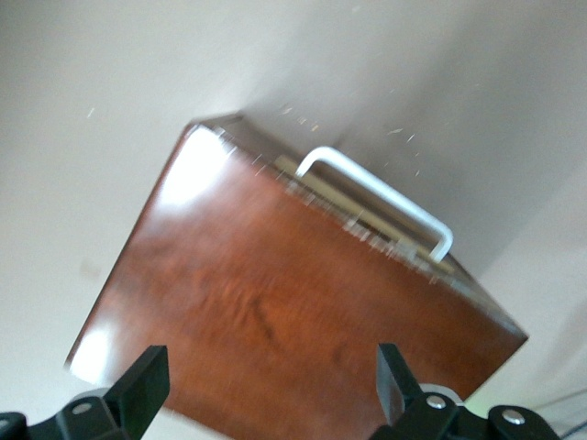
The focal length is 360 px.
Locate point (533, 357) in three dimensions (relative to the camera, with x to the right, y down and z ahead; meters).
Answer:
(0.385, 0.217, 0.572)

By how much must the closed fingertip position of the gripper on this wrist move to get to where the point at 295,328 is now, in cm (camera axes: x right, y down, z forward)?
(1.0, 3.0, 14.9)

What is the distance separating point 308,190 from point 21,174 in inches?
17.33

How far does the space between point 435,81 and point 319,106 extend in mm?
146

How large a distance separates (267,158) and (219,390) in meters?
0.223

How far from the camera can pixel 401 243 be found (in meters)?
0.319

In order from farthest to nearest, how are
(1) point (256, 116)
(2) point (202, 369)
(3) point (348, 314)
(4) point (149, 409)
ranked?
(1) point (256, 116), (2) point (202, 369), (3) point (348, 314), (4) point (149, 409)

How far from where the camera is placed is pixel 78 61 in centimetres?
43.8

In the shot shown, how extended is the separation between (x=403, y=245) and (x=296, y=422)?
20.3 cm

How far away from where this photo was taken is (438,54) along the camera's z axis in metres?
0.428

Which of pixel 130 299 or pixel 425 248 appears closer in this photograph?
pixel 130 299

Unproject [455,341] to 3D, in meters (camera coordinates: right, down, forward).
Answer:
(0.142, 0.105, 0.316)

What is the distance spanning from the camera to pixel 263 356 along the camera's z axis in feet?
1.060

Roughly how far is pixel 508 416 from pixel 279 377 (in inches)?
10.30

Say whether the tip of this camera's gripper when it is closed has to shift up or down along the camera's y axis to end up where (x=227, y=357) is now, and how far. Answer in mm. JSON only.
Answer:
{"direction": "down", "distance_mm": 59}

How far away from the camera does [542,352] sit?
1.866 feet

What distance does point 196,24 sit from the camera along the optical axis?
1.386 feet

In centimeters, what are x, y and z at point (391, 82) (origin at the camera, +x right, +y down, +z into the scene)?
(11.8, -17.6, 43.9)

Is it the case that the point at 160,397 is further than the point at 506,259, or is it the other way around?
the point at 506,259

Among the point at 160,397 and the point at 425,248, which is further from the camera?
the point at 425,248

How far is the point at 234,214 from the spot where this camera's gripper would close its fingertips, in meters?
0.140

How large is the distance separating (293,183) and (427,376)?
22.0 cm

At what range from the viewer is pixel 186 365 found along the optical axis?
0.327 meters

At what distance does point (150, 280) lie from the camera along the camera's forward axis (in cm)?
29.9

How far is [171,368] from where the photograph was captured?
32.9cm

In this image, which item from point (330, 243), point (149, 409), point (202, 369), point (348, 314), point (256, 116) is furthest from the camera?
point (256, 116)

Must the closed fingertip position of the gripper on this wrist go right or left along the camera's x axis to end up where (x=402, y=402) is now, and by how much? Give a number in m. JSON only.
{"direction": "right", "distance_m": 0.045}
